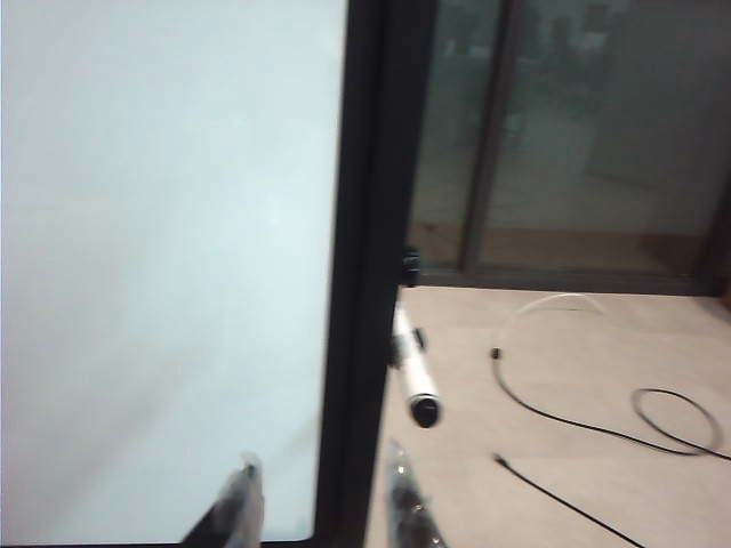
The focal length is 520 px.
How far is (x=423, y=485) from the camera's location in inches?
48.26

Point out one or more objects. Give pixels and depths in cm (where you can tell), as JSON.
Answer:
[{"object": "pen", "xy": [414, 370], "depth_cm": 26.3}, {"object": "cable", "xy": [594, 428]}]

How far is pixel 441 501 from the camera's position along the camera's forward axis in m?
1.19

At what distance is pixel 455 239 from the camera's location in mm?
2066

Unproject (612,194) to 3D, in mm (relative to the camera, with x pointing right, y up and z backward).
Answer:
(925, 299, -2006)

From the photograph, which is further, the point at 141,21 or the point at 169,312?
the point at 169,312

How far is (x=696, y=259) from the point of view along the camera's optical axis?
7.163ft

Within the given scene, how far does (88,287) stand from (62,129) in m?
0.08

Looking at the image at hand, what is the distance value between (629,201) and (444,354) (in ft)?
3.24

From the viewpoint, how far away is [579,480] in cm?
129.4

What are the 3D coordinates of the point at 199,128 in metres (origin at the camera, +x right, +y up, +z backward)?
(-0.076, 0.064, -0.230)

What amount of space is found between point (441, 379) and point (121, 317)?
139.8cm

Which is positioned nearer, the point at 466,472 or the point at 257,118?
the point at 257,118

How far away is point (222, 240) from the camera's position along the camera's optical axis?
255mm

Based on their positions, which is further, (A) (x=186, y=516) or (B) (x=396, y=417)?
(B) (x=396, y=417)

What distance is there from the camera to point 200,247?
0.26m

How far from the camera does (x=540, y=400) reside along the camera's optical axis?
155.7cm

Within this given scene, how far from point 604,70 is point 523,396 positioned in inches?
44.66
